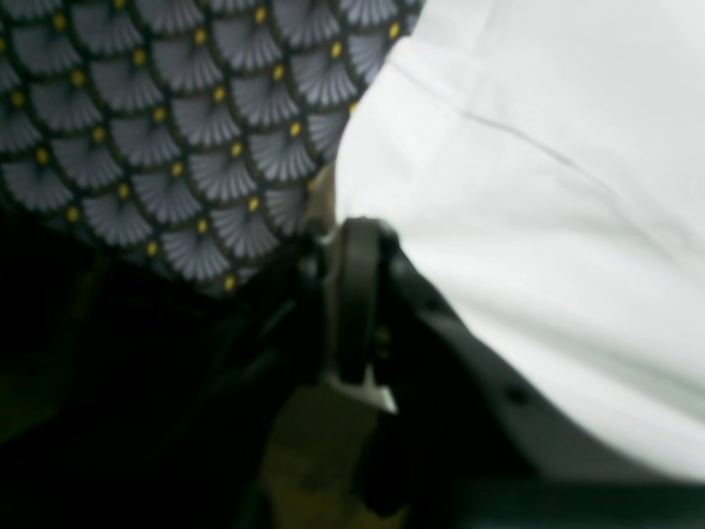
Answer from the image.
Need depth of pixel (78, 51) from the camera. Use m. Depth: 0.178 meters.
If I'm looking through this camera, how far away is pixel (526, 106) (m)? Maybe 0.179 meters.
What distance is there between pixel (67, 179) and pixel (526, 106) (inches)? They're about 8.3 inches apart.
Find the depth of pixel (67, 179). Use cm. Depth: 17.9 centimeters.
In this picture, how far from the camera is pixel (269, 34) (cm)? Maybe 18.0 centimeters.
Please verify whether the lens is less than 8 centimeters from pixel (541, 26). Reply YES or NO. NO.
